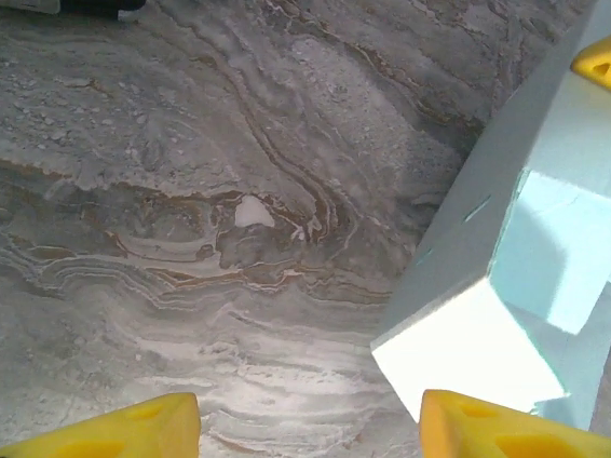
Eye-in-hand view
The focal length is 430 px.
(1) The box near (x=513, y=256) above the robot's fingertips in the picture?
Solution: yes
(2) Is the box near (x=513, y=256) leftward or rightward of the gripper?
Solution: right
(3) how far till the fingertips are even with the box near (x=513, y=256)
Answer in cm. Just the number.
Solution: 5.6
